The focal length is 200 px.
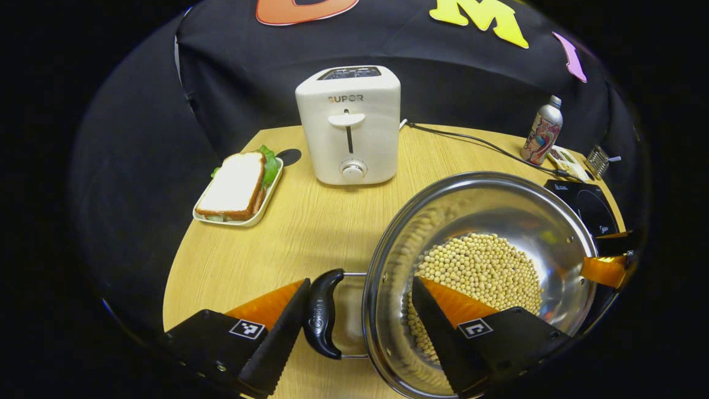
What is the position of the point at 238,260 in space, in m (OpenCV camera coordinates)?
(-0.134, 0.078, 0.187)

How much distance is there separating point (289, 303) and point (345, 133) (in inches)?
7.12

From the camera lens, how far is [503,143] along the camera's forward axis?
0.336 m

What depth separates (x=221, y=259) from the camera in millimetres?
186

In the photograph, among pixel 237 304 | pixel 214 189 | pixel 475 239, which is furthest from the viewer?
pixel 214 189

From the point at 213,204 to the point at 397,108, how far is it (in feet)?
0.827

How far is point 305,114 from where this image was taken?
18.2 centimetres

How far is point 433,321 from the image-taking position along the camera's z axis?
0.088 meters

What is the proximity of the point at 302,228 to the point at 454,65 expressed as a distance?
1.677 feet

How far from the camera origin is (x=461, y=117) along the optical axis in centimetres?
43.2

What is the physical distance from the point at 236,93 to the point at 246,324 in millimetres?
568

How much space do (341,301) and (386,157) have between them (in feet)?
0.615

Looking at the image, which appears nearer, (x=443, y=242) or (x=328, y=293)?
(x=328, y=293)

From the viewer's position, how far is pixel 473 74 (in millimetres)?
325

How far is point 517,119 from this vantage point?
39.7cm

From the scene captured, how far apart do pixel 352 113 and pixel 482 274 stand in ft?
0.757

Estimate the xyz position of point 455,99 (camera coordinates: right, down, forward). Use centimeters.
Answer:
(25.5, -29.4, 39.4)

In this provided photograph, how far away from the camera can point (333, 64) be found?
348 millimetres

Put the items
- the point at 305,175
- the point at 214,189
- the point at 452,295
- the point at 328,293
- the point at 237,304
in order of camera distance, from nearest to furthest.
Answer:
1. the point at 452,295
2. the point at 328,293
3. the point at 237,304
4. the point at 214,189
5. the point at 305,175

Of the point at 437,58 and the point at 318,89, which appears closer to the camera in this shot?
the point at 318,89

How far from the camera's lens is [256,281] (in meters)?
0.171

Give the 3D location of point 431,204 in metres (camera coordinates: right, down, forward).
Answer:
(0.065, 0.005, 0.155)

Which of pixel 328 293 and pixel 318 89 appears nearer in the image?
pixel 328 293
